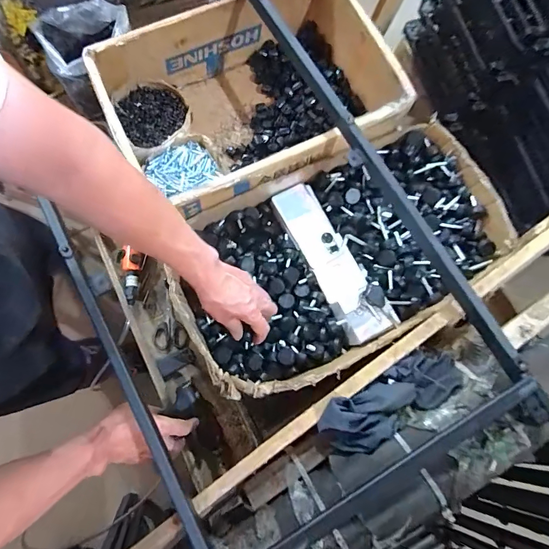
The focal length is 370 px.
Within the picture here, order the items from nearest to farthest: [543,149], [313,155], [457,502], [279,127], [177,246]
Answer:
[177,246], [457,502], [313,155], [279,127], [543,149]

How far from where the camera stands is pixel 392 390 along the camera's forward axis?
0.559 metres

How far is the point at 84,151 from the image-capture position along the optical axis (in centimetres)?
35.1

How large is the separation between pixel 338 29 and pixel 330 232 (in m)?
0.429

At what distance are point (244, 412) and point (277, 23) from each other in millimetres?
705

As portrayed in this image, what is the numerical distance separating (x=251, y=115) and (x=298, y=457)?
684 mm

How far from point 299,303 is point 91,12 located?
0.687 metres

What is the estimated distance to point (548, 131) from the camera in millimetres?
1143

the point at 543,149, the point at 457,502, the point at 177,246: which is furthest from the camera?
the point at 543,149

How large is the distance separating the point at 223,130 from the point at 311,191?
0.854ft

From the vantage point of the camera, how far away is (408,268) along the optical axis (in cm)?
69.8

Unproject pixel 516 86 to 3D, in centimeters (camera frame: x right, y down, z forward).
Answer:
(72.3, -57.6, 119.0)

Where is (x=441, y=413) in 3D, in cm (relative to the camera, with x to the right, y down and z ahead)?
(23.3, 19.5, 56.9)

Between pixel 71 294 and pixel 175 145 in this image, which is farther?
pixel 71 294

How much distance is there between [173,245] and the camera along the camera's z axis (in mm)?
460

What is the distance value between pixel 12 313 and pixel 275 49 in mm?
753

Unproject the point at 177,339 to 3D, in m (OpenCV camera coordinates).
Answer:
(-0.201, 0.131, 0.740)

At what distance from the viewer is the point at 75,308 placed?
1.279 m

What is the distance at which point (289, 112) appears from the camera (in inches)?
31.15

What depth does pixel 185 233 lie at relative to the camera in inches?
18.81

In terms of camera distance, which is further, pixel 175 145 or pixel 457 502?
pixel 175 145

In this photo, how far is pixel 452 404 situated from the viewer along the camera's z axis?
573 millimetres

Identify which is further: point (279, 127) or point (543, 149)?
point (543, 149)
